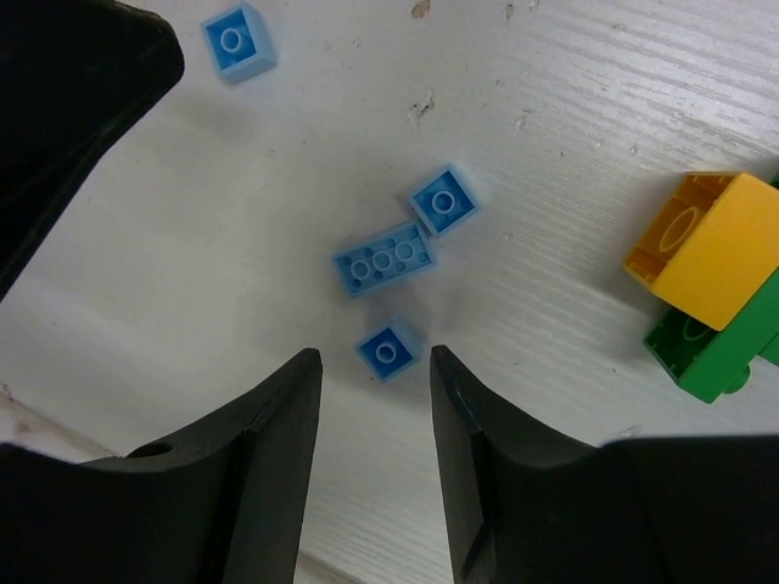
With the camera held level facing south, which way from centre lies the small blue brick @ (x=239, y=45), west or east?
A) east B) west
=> A
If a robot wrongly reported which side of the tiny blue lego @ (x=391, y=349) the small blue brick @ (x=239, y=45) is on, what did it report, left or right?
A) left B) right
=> B
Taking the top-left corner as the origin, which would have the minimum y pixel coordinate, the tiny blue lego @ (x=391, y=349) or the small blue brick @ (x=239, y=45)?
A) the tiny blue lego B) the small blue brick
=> B
